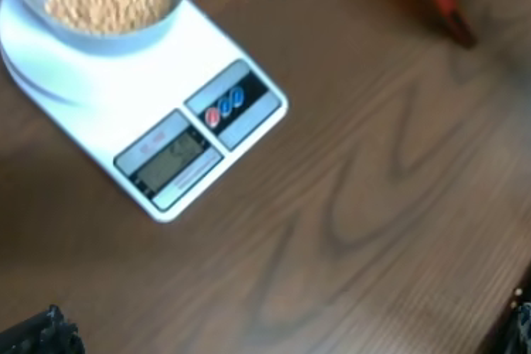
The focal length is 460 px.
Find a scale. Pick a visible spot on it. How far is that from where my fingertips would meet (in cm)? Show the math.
Where the fingertips would meet: pixel (293, 344), depth ≈ 9.5 cm
Scale: pixel (167, 108), depth ≈ 36.9 cm
Ahead = object depth - fingertip depth = 36.9 - 9.5 = 27.4 cm
Right of the fingertips ≈ -10.3 cm
Down from the fingertips ≈ -9.3 cm
Total distance = √(ahead² + right² + down²) = √(27.4² + (-10.3)² + (-9.3)²) = 30.7 cm
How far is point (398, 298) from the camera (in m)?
0.395
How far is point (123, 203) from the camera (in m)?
0.358
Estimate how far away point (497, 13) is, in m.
0.541
